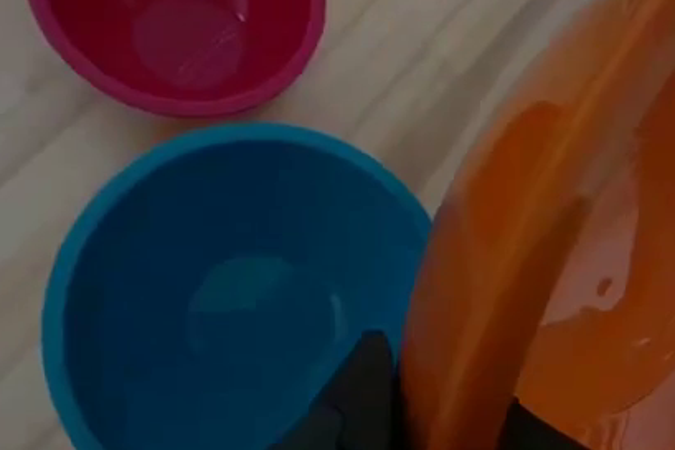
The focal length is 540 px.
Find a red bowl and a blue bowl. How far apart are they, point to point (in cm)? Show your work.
Red bowl: pixel (190, 40), depth ≈ 25.9 cm
Blue bowl: pixel (238, 257), depth ≈ 25.5 cm
Difference across the image ≈ 10.9 cm
Depth difference = 25.9 − 25.5 = 0.4 cm
Straight-line distance = √(difference across the image² + depth difference²) = √(10.9² + 0.4²) = 10.9 cm
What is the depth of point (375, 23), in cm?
30.0
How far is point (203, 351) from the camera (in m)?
0.246
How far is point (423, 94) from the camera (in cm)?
30.3
